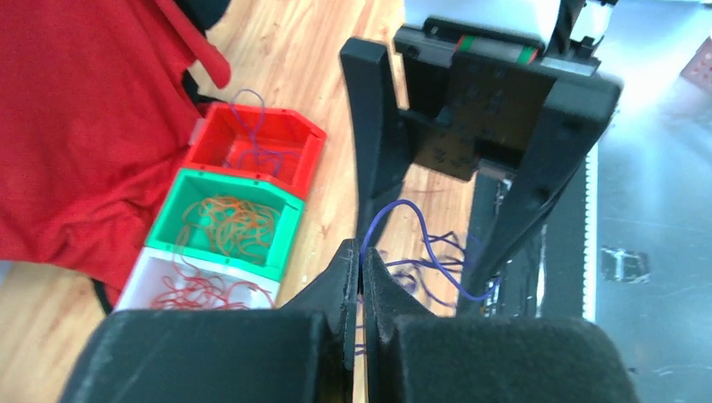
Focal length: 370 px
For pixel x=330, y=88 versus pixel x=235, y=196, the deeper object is pixel x=330, y=88.
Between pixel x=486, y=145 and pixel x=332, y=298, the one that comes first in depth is pixel x=332, y=298.
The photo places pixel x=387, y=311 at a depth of 8.0 centimeters.
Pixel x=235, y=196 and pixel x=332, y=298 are 49.3 centimeters apart.
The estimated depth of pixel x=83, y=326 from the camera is 54.2 centimeters.
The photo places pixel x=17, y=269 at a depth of 59.5 centimeters.
